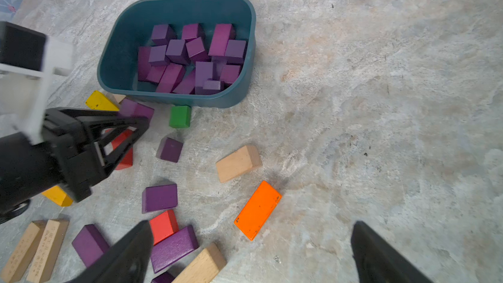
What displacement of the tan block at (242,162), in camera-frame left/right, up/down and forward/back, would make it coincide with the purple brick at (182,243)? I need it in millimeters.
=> 80mm to the left; 100mm down; 15mm back
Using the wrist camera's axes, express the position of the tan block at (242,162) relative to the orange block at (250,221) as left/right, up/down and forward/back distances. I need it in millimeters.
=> 12mm to the left; 61mm up; 35mm forward
